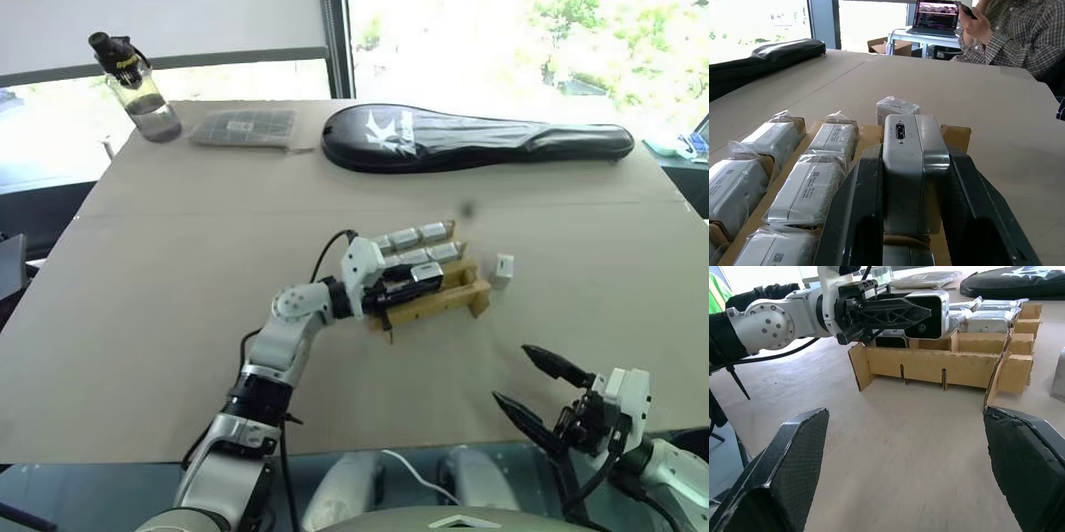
distance from camera to the spot at pixel column 931, row 14, in inches? Leave out the unit.
=> 51.6
Judge whether the laptop seen at column 936, row 13 lies more than 70 in away from the camera. (Y/N)
=> N
How much further away from here is the person seen at column 1009, row 33 than the spot at pixel column 847, row 146, in inches? Leave out the unit.
=> 26.2
How far is the laptop seen at column 936, row 13 located from the person seen at column 1009, row 33, in inches? Leave out the unit.
=> 24.4
Depth to the spot at pixel column 790, row 143, please. Report lengths in inches. Leave out the unit.
=> 6.2
